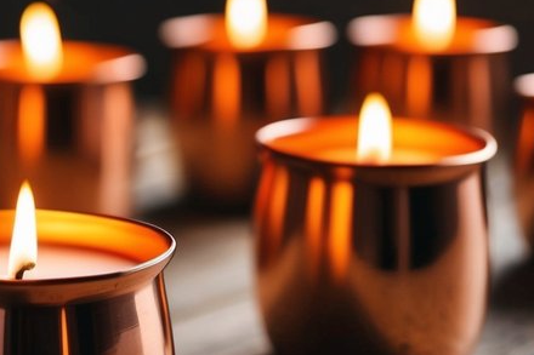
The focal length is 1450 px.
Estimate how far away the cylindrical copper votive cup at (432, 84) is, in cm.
95.9
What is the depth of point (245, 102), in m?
0.949
